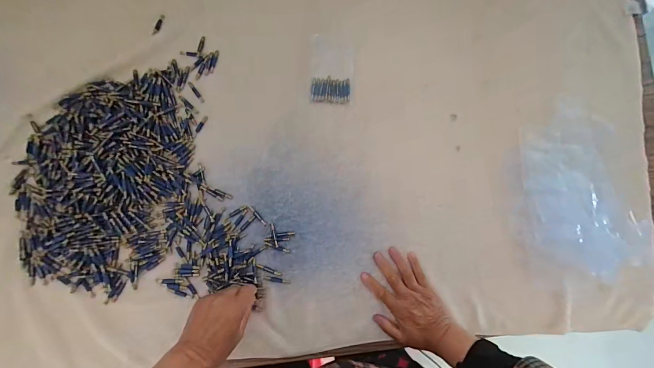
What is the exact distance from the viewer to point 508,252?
50.8 cm

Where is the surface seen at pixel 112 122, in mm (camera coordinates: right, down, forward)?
(-326, -94, 454)

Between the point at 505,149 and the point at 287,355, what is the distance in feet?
1.670

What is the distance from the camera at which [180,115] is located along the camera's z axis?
0.482m

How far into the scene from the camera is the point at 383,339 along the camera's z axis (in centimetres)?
47.1

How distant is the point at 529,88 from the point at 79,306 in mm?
813

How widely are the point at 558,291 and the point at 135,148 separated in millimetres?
729

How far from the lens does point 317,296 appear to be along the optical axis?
48.0 cm

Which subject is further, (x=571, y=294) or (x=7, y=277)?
(x=571, y=294)

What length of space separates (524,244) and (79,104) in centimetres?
75.2

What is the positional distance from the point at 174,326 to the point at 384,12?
71.7 cm

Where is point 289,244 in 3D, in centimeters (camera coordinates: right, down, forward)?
(-6.1, 9.7, 48.3)

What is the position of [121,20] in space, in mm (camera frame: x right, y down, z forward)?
(-332, -263, 482)

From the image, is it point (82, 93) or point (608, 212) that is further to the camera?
point (608, 212)

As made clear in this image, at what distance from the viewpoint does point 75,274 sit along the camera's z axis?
0.436m

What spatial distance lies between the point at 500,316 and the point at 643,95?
51.0cm

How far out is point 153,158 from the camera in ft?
1.520

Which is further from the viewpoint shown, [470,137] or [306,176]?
[470,137]

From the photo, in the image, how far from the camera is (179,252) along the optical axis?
1.506 feet

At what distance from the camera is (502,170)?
537 millimetres

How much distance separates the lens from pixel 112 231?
447 millimetres
